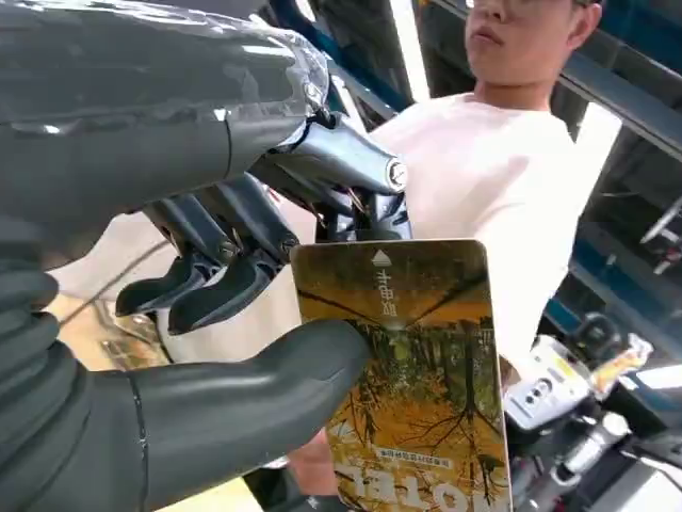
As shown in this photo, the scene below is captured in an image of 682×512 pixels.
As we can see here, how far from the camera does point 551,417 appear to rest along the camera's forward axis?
170.6 centimetres

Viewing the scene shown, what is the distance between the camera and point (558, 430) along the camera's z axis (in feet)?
5.801

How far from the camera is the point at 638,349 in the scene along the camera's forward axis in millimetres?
1728

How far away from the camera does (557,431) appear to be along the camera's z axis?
176.8 centimetres

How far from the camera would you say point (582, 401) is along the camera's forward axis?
1734 millimetres

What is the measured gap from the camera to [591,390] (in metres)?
1.722

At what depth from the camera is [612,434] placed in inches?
65.59

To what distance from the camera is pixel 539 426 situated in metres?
1.722

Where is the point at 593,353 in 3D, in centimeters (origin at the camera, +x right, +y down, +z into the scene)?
(102.2, 39.6, 182.1)

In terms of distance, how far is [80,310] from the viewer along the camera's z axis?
1.871 ft
